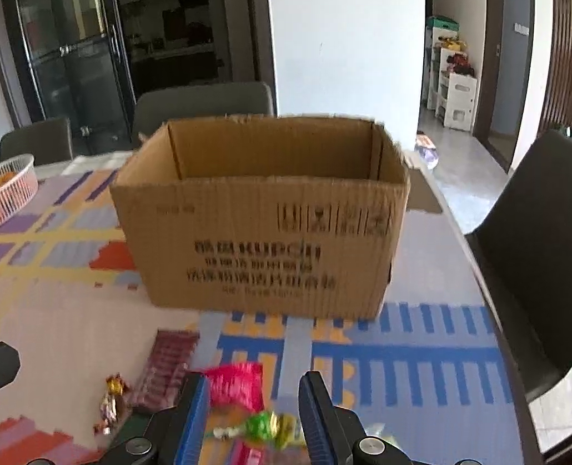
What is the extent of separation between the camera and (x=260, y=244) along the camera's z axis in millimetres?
271

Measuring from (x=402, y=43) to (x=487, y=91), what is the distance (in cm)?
238.5

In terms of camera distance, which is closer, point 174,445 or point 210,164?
point 174,445

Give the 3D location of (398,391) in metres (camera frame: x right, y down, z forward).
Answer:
(0.099, 0.131, 0.258)

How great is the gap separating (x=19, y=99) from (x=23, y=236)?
171.5cm

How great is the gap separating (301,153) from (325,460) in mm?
335

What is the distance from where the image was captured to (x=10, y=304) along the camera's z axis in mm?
347

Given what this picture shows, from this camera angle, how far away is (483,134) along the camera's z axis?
3.085 m

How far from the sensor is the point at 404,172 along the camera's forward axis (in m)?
0.246

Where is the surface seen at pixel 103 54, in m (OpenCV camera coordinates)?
(-0.891, -0.965, 1.410)

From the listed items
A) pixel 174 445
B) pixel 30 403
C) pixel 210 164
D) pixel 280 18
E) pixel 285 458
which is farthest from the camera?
pixel 280 18

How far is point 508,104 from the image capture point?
266.5 cm

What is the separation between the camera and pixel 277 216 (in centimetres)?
25.2

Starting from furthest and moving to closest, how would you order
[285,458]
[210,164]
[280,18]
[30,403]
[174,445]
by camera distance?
[280,18]
[210,164]
[30,403]
[285,458]
[174,445]

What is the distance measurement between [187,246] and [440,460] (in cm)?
27.3

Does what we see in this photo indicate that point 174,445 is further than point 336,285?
No

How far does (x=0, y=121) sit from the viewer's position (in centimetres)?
150.8

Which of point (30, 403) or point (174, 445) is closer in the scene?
point (174, 445)

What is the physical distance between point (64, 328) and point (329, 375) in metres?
0.292

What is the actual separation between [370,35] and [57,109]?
5.654 ft

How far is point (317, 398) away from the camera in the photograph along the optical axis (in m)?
0.094

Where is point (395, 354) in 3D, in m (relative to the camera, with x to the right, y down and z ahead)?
(0.103, 0.108, 0.290)

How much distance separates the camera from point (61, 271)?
0.396 m
